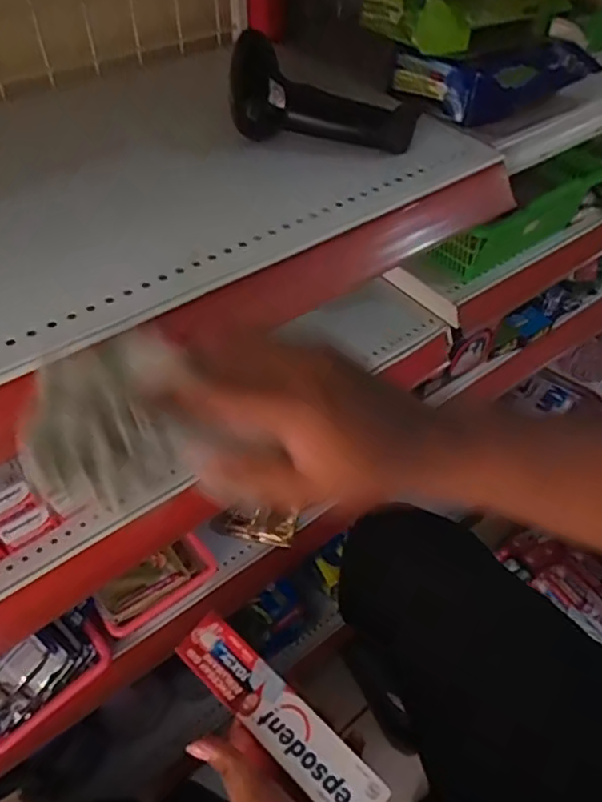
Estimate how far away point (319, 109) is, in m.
0.453
